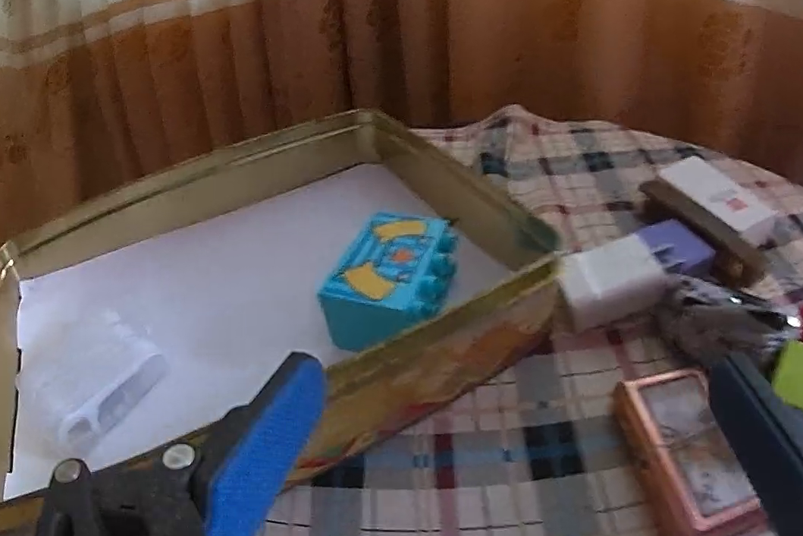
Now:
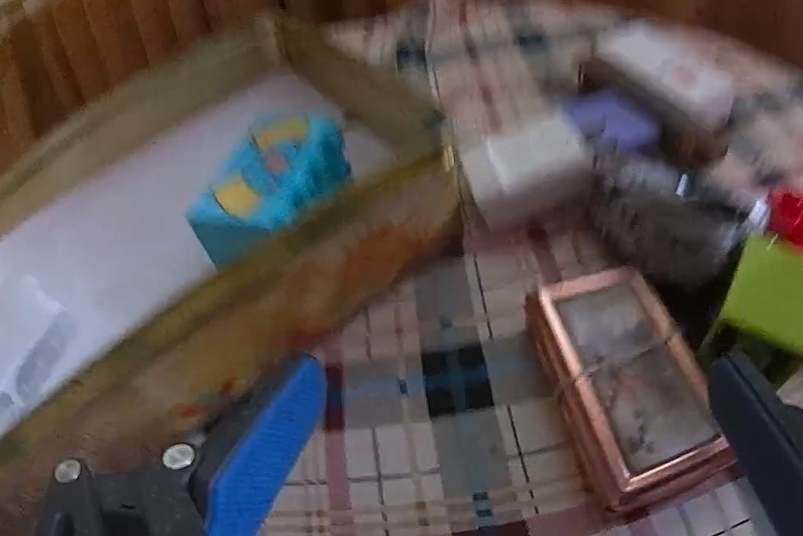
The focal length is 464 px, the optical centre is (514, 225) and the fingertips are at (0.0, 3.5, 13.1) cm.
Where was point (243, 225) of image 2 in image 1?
[376, 307]
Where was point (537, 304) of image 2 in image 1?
[623, 390]
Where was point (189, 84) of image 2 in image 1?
[286, 161]
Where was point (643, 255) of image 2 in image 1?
[706, 355]
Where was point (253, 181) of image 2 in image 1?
[382, 270]
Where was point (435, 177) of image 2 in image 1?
[547, 285]
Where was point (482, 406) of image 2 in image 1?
[577, 471]
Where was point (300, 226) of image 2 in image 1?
[441, 317]
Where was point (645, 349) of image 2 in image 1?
[710, 427]
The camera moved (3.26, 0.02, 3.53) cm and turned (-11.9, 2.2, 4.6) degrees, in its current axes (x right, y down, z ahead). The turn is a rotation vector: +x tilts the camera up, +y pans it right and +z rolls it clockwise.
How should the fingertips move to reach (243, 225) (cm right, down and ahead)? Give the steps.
Match in image 1: (376, 307)
Lens distortion: too large to triangulate
Depth by eye ≈ 13.4 cm
Right of the camera ≈ -8.9 cm
Down from the camera ≈ 0.0 cm
Offset = (right, down, depth) - fingertips = (-8.9, 0.0, 13.4) - (0.0, 3.5, 13.1) = (-8.9, -3.5, 0.3) cm
If I closed now, would that point be between the fingertips? no
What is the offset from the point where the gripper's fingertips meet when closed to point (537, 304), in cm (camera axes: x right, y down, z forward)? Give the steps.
Match in image 1: (623, 390)
Lens distortion: too large to triangulate
Depth by eye ≈ 14.3 cm
Right of the camera = (x - centre x) · depth / focal length = (537 - 514) · 14.3 / 464 = 0.7 cm
Down from the camera = (y - centre y) · depth / focal length = (304 - 225) · 14.3 / 464 = 2.4 cm
Offset = (right, down, depth) - fingertips = (0.7, 2.4, 14.3) - (0.0, 3.5, 13.1) = (0.7, -1.1, 1.2) cm
If I closed now, would that point be between the fingertips? maybe
